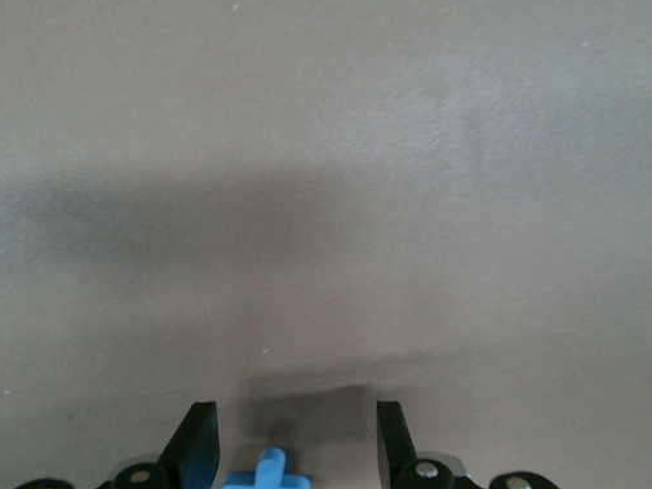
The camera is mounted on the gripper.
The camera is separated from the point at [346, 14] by 0.156 metres.
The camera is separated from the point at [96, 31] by 0.155 metres.
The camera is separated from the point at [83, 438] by 0.172 metres.
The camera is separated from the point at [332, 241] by 0.165 metres.
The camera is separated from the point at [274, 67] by 0.157 metres.
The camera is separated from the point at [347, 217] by 0.164 metres.
